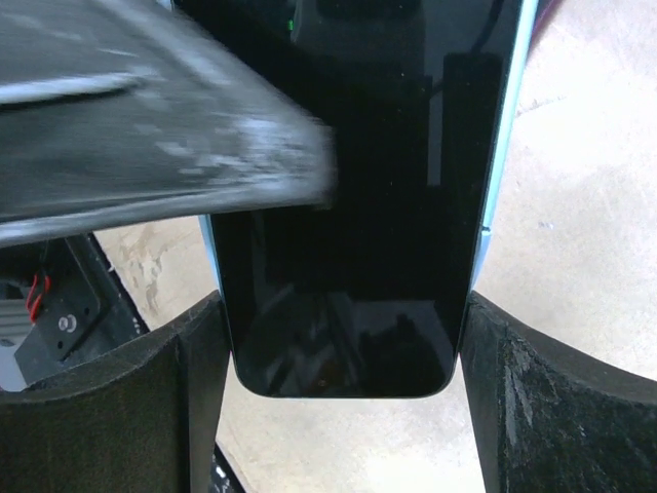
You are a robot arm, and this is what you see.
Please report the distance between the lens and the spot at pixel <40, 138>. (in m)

0.077 metres

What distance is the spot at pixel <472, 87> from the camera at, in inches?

3.7 inches

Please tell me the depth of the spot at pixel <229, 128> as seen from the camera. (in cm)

7.2 centimetres

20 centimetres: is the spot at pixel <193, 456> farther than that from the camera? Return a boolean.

false

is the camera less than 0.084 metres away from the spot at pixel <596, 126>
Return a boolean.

false

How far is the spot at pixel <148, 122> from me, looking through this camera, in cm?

7.4 centimetres

